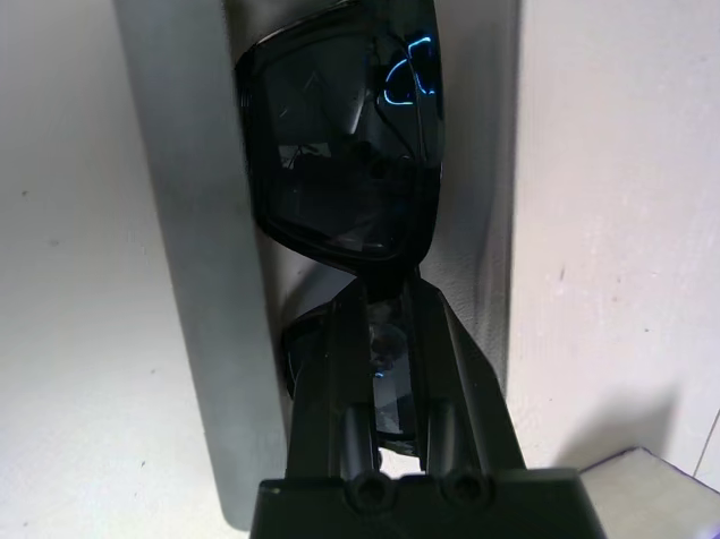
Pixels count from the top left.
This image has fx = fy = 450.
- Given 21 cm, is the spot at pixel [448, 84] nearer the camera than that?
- yes
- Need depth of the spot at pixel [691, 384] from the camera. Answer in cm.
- about 28.1 cm
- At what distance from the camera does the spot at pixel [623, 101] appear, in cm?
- about 19.0 cm
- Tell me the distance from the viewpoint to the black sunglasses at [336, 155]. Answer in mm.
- about 113 mm
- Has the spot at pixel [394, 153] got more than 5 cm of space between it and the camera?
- yes
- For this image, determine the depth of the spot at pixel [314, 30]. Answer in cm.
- about 10.5 cm
